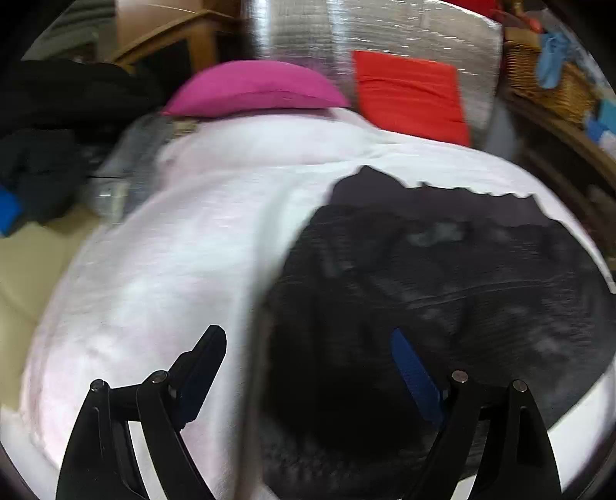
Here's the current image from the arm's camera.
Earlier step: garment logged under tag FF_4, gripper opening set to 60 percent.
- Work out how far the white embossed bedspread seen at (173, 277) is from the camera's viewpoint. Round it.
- 10 in
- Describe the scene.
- A dark garment is spread out over a pale cover, with a magenta pillow and a red cushion behind it. More dark clothing is piled on the left, and a wicker basket sits at the upper right. Two black gripper fingers reach in from the bottom of the view.
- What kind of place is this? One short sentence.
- It looks like a cluttered bedroom with a bed.
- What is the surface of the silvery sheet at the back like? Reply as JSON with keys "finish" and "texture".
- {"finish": "shiny", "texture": "crinkled"}
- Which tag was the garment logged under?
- Tag FF_4
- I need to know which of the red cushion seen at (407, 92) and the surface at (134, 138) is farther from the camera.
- the red cushion seen at (407, 92)
